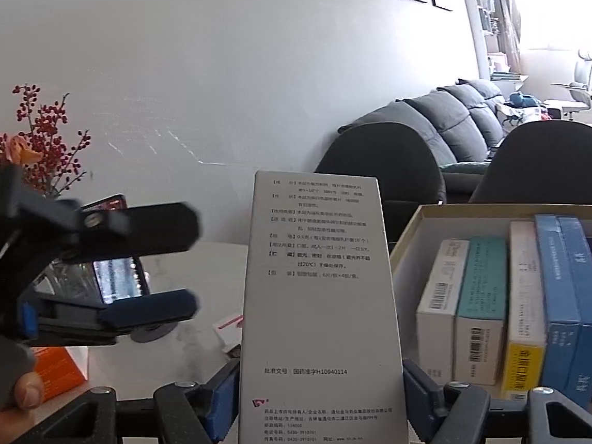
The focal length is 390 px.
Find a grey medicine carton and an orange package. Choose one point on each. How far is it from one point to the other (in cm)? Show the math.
Grey medicine carton: pixel (319, 322), depth ≈ 12.4 cm
Orange package: pixel (61, 373), depth ≈ 41.3 cm
Difference across the image ≈ 36.2 cm
Depth difference = 41.3 − 12.4 = 28.9 cm
Straight-line distance = √(difference across the image² + depth difference²) = √(36.2² + 28.9²) = 46.3 cm
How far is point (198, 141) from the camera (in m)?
0.93
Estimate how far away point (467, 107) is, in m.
2.13
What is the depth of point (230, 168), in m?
1.03
